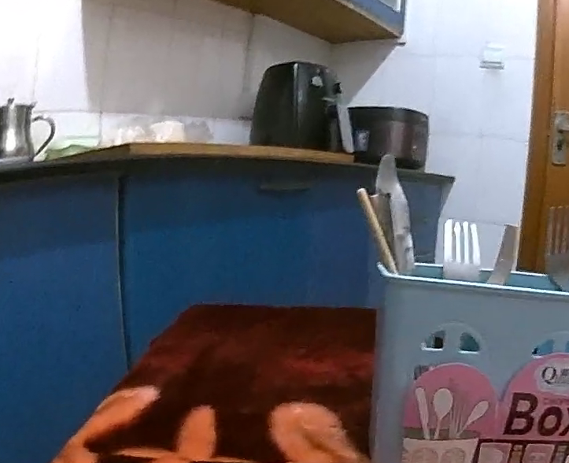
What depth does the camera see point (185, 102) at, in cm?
It's about 137.3 cm away.
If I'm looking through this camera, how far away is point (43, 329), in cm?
About 58.7 cm from the camera.
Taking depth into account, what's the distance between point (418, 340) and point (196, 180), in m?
0.610 m or so.
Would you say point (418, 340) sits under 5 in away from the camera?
nope
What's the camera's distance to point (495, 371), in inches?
9.0 in or so.
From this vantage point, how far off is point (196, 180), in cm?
79.0 cm from the camera.
